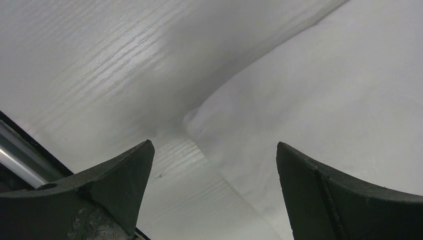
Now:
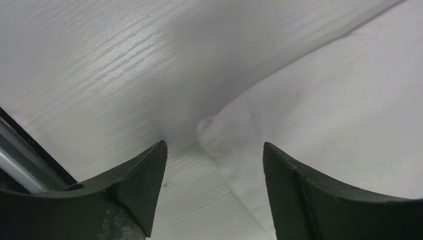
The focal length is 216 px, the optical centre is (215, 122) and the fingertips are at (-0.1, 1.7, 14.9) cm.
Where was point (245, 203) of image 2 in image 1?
[236, 188]
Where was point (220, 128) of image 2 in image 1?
[205, 118]
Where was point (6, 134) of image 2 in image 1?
[9, 137]
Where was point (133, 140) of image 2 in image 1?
[125, 136]
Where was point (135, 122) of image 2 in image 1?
[127, 118]
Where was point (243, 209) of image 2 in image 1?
[236, 195]
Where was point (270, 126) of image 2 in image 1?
[253, 114]
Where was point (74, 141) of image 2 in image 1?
[72, 140]
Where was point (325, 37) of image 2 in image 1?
[297, 27]
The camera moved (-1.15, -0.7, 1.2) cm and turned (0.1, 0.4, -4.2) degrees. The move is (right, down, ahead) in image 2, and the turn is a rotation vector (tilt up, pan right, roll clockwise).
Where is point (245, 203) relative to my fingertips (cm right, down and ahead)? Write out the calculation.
Same point in image 1: (236, 188)
Lens distortion: small
With the camera's turn undone = (236, 188) rotated by (-0.1, -0.4, 4.2) degrees = (230, 190)
Shift in x = 230 - 245 = -15 px
Pixels from centre = 230 - 215 = 15 px
Depth = (focal length * move right - pixels from centre * move ahead) / shift = (216 * (-1.15) - 15 * 1.2) / (-15) = (-248.4 - 18) / (-15) = -266.4 / (-15) = 17.8 cm
Right of the camera = (x - centre x) * depth / focal length = (245 - 215) * 17.8 / 216 = 2.5 cm
Down from the camera = (y - centre y) * depth / focal length = (203 - 122) * 17.8 / 216 = 6.7 cm
From the fingertips = (right, down, depth) - fingertips = (2.5, 6.7, 17.8) - (-0.1, 1.7, 14.9) = (2.6, 5.0, 2.9) cm
Between the fingers? no
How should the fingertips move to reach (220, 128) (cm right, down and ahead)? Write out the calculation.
Same point in image 1: (205, 118)
Lens distortion: small
With the camera's turn undone = (205, 118) rotated by (-0.1, -0.4, 4.2) degrees = (204, 118)
Shift in x = 204 - 220 = -16 px
Pixels from centre = 204 - 215 = -11 px
Depth = (focal length * move right - pixels from centre * move ahead) / shift = (216 * (-1.15) - (-11) * 1.2) / (-16) = (-248.4 - (-13.2)) / (-16) = -235.2 / (-16) = 14.7 cm
Right of the camera = (x - centre x) * depth / focal length = (220 - 215) * 14.7 / 216 = 0.3 cm
Down from the camera = (y - centre y) * depth / focal length = (128 - 122) * 14.7 / 216 = 0.4 cm
From the fingertips = (right, down, depth) - fingertips = (0.3, 0.4, 14.7) - (-0.1, 1.7, 14.9) = (0.4, -1.3, -0.2) cm
Between the fingers? maybe
